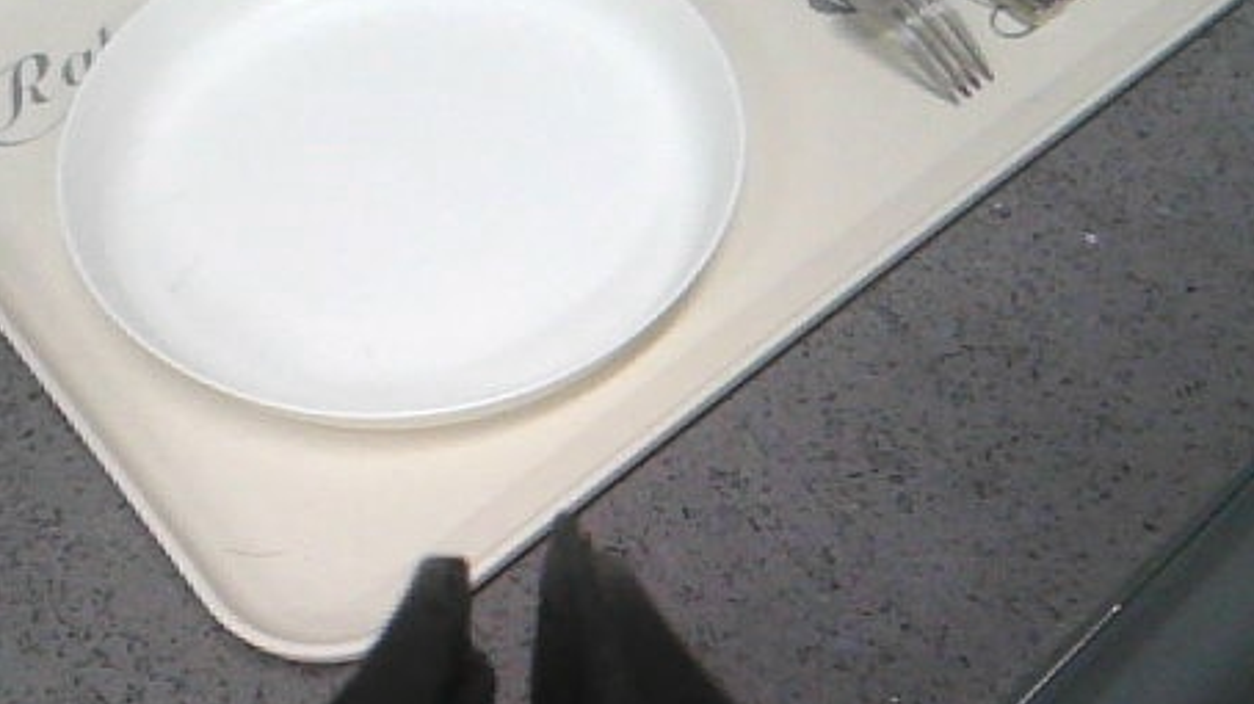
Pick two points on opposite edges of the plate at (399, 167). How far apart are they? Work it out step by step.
True size ≈ 18.2 cm
Edge pixels: (59, 164), (741, 164)
Size in pixels = 741 - 59 = 682 px
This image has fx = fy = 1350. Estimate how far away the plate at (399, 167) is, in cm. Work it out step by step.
Depth = focal length * true size / size in pixels = 1350 * 18.2 / 682 = 36.0 cm
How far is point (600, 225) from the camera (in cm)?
36.4
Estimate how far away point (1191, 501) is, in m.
0.313
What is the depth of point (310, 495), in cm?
32.3
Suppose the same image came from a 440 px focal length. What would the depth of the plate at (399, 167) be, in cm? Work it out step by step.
Depth = focal length * true size / size in pixels = 440 * 18.2 / 682 = 11.7 cm
